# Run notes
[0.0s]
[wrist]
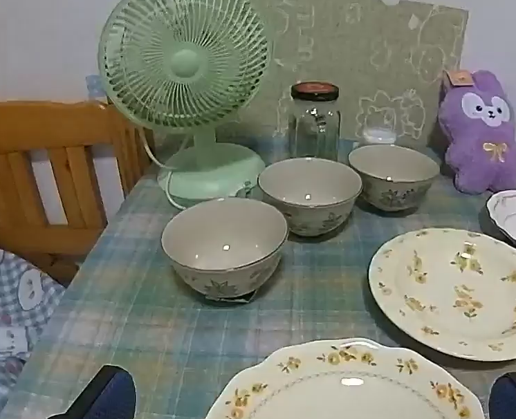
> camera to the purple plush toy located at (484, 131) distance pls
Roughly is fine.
60 cm.
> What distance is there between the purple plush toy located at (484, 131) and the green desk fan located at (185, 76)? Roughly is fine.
46 cm.
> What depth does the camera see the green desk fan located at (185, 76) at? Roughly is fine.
49 cm.
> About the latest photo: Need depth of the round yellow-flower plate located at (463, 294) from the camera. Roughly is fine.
42 cm.
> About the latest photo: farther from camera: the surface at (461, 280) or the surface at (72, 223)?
The surface at (72, 223).
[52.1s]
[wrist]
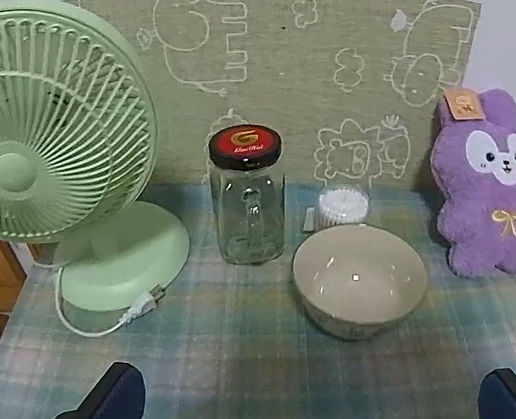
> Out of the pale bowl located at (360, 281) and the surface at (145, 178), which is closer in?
The surface at (145, 178).
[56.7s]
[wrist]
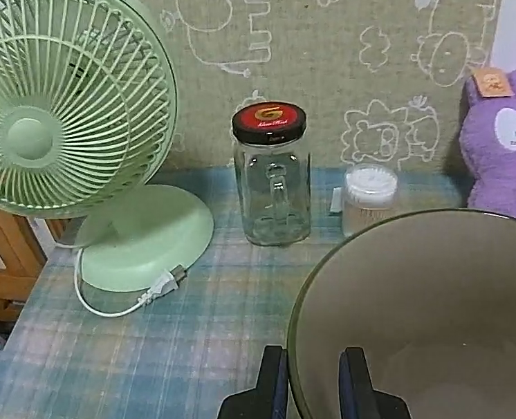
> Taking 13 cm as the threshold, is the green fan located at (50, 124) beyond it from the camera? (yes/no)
Yes.
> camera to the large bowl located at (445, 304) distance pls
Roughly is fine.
15 cm.
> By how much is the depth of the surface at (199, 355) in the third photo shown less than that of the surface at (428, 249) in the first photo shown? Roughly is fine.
10 cm.
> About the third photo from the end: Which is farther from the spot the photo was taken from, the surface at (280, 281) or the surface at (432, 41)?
The surface at (432, 41).
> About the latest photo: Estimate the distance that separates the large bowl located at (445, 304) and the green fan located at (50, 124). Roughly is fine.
27 cm.
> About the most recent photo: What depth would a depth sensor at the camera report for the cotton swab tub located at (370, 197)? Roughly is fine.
41 cm.
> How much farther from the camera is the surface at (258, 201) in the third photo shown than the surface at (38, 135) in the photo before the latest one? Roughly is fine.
16 cm.
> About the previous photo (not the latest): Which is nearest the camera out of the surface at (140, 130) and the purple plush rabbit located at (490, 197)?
The surface at (140, 130).
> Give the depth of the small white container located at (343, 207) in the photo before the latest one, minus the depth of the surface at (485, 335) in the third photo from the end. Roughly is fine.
9 cm.
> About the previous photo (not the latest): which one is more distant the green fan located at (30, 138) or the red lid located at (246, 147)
The red lid.
